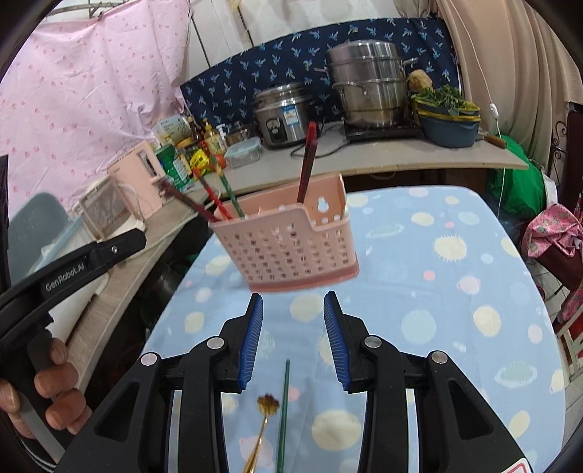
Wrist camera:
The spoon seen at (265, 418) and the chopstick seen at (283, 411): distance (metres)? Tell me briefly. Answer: Roughly 0.025 m in a straight line.
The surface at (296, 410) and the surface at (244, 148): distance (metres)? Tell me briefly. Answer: Roughly 0.844 m in a straight line.
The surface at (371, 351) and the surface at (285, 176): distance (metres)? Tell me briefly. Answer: Roughly 0.621 m in a straight line.
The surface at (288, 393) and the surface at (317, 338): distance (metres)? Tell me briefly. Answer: Roughly 0.084 m in a straight line.
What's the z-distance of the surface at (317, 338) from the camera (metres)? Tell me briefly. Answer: Close to 0.280 m.
